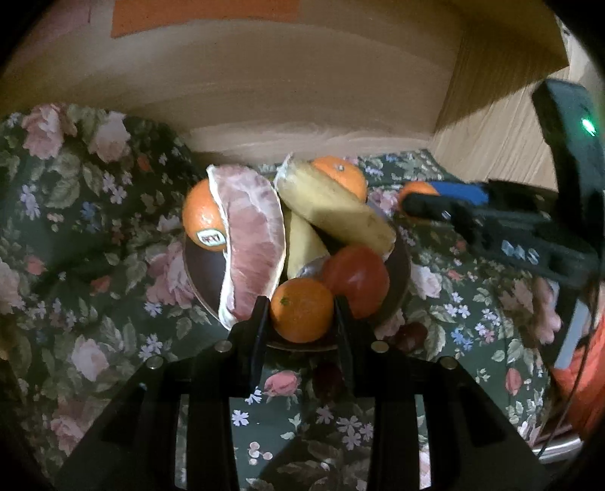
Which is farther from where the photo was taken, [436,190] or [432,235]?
[432,235]

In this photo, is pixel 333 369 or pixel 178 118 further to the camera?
pixel 178 118

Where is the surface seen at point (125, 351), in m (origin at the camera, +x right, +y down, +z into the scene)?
(-0.124, 0.075, 0.115)

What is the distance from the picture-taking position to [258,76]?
20.9cm

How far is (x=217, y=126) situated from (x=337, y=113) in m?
0.161

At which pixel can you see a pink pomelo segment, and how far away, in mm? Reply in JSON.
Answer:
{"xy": [251, 246], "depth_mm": 135}

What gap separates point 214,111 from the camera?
22.0 centimetres

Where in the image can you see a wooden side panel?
(503, 125)

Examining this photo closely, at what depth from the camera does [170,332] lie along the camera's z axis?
5.32 inches

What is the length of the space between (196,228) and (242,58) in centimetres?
19.2

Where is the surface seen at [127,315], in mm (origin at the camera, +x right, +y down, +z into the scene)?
(-130, 53, 131)

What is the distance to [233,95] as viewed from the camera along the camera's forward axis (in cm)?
21.5

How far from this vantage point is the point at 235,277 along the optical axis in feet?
0.410

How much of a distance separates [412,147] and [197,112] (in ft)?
1.204

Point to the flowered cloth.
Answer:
(94, 226)

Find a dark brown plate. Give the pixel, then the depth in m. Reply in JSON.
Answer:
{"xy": [200, 264], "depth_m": 0.158}

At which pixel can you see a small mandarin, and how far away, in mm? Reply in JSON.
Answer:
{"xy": [301, 309], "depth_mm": 104}

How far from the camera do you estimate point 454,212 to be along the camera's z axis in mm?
113

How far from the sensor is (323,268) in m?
0.147

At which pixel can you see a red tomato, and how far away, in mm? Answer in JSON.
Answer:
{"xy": [357, 277], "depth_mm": 134}

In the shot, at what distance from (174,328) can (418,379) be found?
0.493ft

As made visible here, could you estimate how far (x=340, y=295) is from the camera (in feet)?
0.384
